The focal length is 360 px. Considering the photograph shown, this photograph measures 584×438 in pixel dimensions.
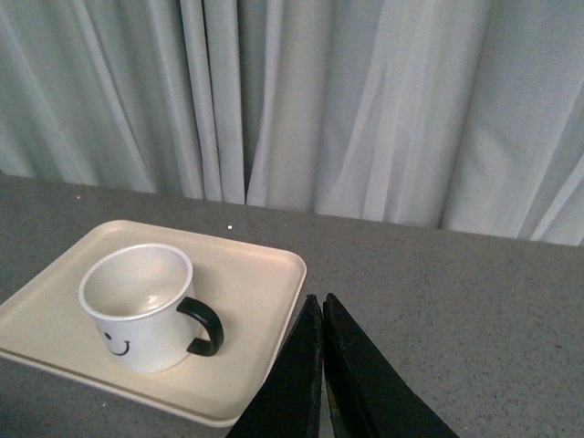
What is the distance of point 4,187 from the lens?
0.65m

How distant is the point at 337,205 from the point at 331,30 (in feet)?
0.77

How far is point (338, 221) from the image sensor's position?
0.55 metres

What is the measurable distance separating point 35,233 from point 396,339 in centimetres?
51.9

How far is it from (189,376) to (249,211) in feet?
0.95

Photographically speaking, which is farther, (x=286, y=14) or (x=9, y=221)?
(x=9, y=221)

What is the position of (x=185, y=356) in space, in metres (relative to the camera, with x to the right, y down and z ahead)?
(-0.103, 0.128, 0.349)

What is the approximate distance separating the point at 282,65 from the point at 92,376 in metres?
0.39

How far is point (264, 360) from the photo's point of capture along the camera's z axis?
1.146 ft

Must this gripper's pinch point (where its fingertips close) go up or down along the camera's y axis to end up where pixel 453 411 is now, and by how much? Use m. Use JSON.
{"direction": "down", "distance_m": 0.139}

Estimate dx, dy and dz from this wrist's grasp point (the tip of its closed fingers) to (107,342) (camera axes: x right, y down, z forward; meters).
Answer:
(-0.167, 0.080, 0.210)

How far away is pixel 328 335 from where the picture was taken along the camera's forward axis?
0.274 ft

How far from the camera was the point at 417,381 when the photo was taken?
0.33 meters

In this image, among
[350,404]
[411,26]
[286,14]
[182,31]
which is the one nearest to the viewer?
[350,404]

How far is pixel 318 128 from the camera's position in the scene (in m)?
0.48

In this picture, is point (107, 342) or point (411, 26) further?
point (411, 26)

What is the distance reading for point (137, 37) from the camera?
0.48 meters

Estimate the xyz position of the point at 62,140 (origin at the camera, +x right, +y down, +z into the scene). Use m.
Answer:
(-0.374, -0.136, 0.585)

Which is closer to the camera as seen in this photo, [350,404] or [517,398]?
[350,404]

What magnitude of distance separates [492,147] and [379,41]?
0.18 meters

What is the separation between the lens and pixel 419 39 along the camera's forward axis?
38.1 centimetres

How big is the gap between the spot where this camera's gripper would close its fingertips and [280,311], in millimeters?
311

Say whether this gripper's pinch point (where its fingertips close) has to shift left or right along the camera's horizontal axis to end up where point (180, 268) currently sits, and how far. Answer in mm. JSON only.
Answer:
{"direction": "left", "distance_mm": 114}

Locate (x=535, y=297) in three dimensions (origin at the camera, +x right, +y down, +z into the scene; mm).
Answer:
(282, 85, 417)

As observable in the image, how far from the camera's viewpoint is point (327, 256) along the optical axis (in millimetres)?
481

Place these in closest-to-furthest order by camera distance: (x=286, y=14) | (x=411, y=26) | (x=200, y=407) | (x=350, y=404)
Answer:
(x=350, y=404) → (x=200, y=407) → (x=411, y=26) → (x=286, y=14)

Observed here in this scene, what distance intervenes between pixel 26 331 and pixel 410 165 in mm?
488
